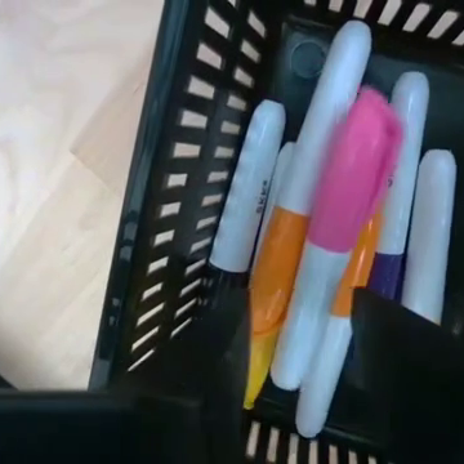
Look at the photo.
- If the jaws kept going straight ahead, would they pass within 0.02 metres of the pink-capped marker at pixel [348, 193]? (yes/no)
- No.
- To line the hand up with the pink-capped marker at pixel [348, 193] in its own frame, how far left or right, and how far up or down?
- Right: 0.011 metres, up: 0.029 metres.
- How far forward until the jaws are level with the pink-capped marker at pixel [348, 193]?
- 0.007 metres.
